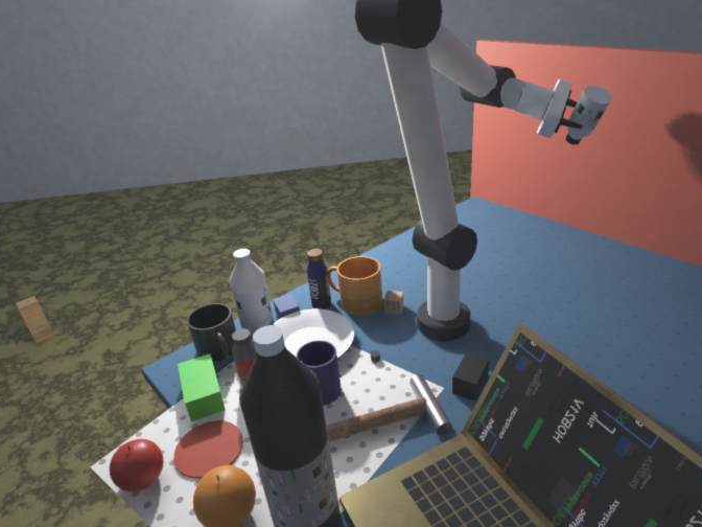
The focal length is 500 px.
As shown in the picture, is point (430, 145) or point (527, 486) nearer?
point (527, 486)

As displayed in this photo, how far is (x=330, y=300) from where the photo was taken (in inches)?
42.50

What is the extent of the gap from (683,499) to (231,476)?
0.516 m

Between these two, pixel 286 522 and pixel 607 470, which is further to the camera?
pixel 286 522

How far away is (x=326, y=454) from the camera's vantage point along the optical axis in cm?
58.8

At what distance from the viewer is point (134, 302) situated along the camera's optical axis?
105.09 inches

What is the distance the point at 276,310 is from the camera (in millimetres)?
1066

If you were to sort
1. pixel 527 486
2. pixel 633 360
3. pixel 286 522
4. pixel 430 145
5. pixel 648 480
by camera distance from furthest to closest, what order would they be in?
1. pixel 633 360
2. pixel 430 145
3. pixel 527 486
4. pixel 286 522
5. pixel 648 480

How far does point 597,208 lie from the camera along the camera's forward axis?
1223 mm

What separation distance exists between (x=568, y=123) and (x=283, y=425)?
81.8 centimetres

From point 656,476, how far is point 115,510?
5.388ft

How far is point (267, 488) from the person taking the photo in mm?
590

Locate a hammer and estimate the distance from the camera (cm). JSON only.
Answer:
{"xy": [397, 413], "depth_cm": 78.4}

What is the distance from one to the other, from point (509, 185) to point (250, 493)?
1.063 metres

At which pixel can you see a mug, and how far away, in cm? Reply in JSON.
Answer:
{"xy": [215, 336], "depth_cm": 93.3}

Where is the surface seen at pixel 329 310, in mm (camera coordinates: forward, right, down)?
(1071, -45, 99)

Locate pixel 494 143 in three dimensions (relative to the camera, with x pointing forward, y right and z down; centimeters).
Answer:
(137.4, 39.4, -32.8)

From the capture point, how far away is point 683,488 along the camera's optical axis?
0.506 m

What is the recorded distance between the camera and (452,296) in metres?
0.924

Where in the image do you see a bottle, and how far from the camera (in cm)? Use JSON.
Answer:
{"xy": [288, 435], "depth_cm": 52.9}
